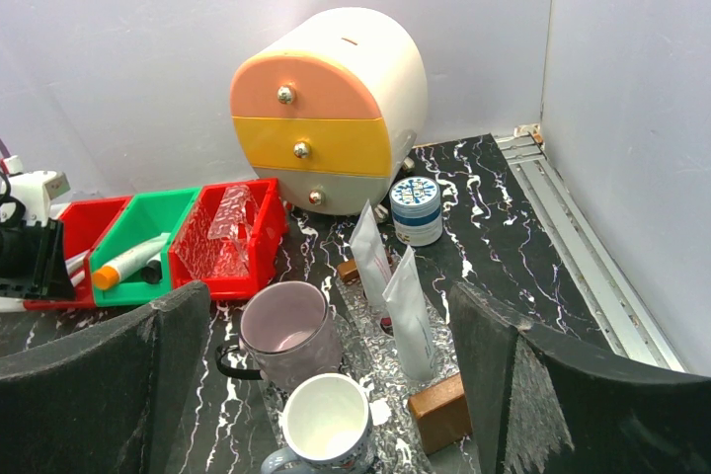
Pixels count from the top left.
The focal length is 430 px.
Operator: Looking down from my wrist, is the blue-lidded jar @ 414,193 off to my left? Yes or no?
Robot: No.
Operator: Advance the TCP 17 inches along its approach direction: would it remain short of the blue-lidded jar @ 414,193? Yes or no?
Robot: No.
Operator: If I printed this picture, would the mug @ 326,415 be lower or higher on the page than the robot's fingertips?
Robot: Lower.
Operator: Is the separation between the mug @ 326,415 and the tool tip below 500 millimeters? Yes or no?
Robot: Yes.
